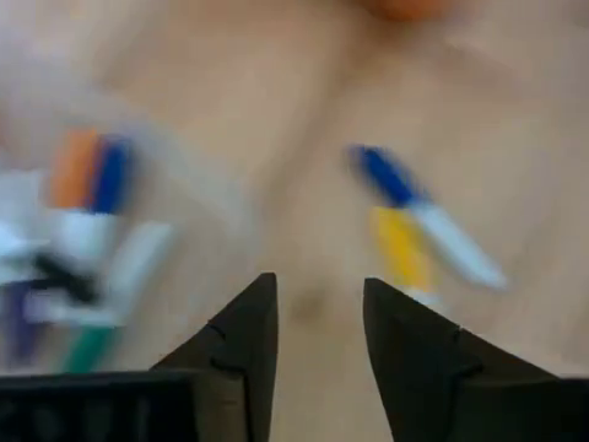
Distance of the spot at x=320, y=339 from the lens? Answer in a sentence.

Relative to the camera, the spot at x=320, y=339 sits at a depth of 0.180 m.

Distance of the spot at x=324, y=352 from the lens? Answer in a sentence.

Relative to the camera, the spot at x=324, y=352 sits at a depth of 0.179 m.

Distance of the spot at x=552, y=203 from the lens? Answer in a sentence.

Relative to the camera, the spot at x=552, y=203 sits at a depth of 0.190 m.

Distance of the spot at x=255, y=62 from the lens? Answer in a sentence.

Relative to the camera, the spot at x=255, y=62 sits at a depth of 0.195 m.

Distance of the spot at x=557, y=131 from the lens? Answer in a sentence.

Relative to the camera, the spot at x=557, y=131 sits at a depth of 0.195 m.

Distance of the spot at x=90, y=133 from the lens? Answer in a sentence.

Relative to the camera, the spot at x=90, y=133 sits at a depth of 0.187 m.

